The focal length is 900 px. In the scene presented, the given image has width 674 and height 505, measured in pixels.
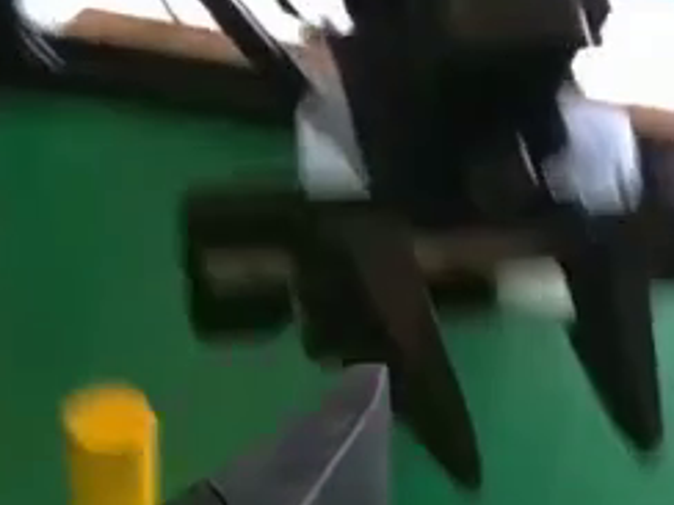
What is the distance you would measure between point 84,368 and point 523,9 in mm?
290

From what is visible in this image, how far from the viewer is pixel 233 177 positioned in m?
0.608

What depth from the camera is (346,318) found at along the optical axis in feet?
0.870

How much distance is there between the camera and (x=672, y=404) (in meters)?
0.470

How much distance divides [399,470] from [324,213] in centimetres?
19.2

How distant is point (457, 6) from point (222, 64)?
1.588 ft

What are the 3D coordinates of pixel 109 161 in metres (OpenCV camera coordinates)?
(-0.142, -0.058, 0.605)

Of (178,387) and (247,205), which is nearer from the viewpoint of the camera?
(247,205)

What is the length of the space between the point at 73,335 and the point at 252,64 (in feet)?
0.889

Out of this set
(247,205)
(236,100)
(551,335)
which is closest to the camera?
(247,205)

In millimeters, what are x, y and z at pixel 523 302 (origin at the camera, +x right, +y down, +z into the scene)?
(112, 30, 529)

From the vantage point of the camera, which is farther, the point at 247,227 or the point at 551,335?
the point at 551,335

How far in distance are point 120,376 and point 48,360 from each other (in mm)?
35

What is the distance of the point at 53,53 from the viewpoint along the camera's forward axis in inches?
26.82

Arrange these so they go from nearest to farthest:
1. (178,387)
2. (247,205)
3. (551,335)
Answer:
(247,205), (178,387), (551,335)

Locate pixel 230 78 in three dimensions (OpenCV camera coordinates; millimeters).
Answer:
(-76, -130, 694)

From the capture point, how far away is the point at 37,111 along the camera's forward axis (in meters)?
0.648

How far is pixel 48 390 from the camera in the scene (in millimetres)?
433

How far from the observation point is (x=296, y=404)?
442mm

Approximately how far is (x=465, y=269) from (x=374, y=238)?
0.039 meters

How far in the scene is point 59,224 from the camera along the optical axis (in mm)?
541

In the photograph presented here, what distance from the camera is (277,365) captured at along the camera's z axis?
0.463m
